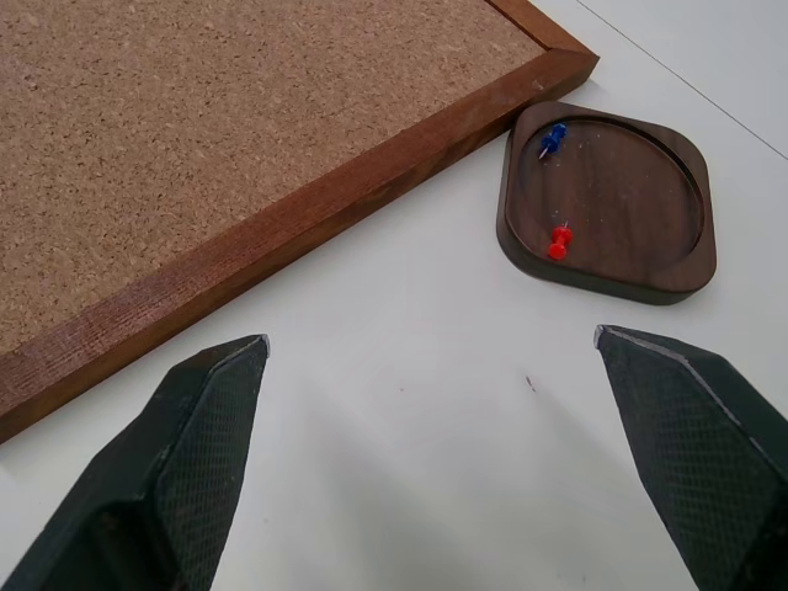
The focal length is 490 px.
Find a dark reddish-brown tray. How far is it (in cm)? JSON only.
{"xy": [624, 181], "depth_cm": 21.0}
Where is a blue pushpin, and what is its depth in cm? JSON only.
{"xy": [550, 142], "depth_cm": 21.3}
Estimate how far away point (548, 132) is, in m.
0.218
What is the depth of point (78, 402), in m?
0.160
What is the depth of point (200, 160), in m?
0.187
